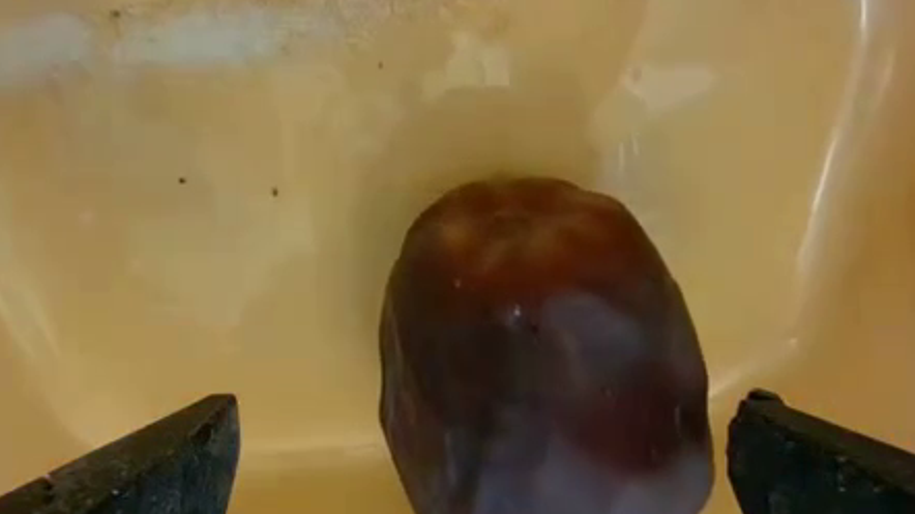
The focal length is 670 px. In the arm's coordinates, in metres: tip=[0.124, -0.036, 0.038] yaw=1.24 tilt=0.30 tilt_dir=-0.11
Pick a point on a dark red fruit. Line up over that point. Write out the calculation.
Dark red fruit: pixel (545, 415)
Spot straight below the gripper: (475, 417)
Offset right in the picture ≈ 0.007 m
Offset up in the picture ≈ 0.011 m
Picture right, in the arm's axes = (cos(yaw), sin(yaw)) = (cos(1.24), sin(1.24)) = (0.325, 0.946)
Picture up, in the arm's axes = (-sin(yaw), cos(yaw)) = (-0.946, 0.325)
Move = offset right × picture right + offset up × picture up = 0.007 × (0.325, 0.946) + 0.011 × (-0.946, 0.325) = (-0.008, 0.010) m
Target = tip + move = (0.124, -0.036) + (-0.008, 0.010) = (0.116, -0.026) m
Distance to move = √((-0.008)² + 0.010²) = 0.013 m
Lined up before moving (within 0.02 m)? 0.013 < 0.02, so yes
